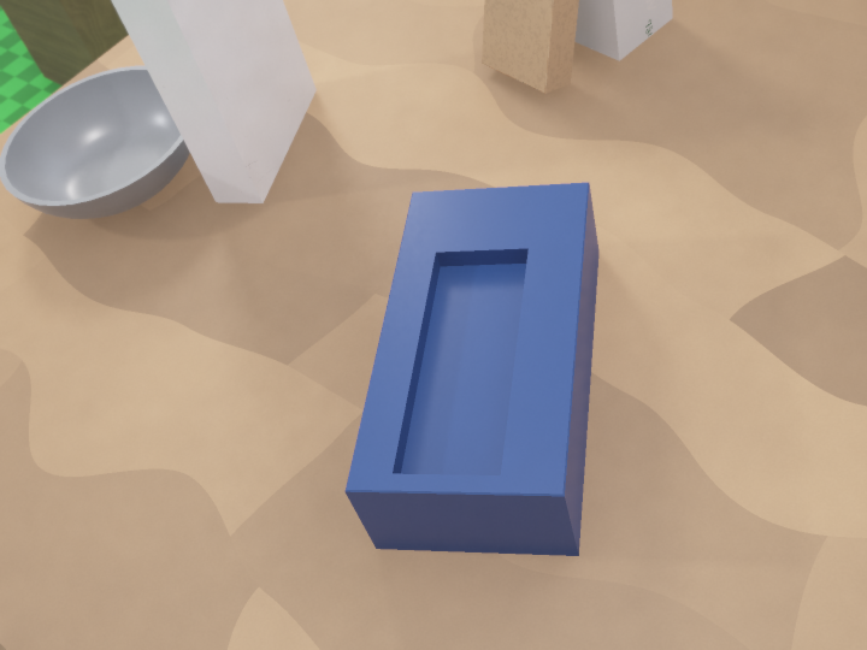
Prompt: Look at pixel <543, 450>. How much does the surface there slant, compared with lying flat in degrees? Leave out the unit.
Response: 0

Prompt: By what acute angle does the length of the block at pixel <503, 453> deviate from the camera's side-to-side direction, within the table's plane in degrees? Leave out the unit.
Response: 81

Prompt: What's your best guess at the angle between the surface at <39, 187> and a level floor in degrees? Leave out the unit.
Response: 50

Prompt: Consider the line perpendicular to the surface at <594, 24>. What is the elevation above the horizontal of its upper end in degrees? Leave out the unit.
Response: 0

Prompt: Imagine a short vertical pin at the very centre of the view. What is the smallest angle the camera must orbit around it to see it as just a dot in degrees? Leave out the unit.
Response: 41

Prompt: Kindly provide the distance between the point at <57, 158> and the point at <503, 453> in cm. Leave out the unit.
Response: 31.1

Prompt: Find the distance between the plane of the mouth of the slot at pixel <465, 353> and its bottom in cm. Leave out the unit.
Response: 0.8

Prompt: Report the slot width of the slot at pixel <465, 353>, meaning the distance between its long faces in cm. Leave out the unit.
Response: 3.4

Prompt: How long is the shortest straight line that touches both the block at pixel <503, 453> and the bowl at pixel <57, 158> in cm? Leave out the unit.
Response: 12.8

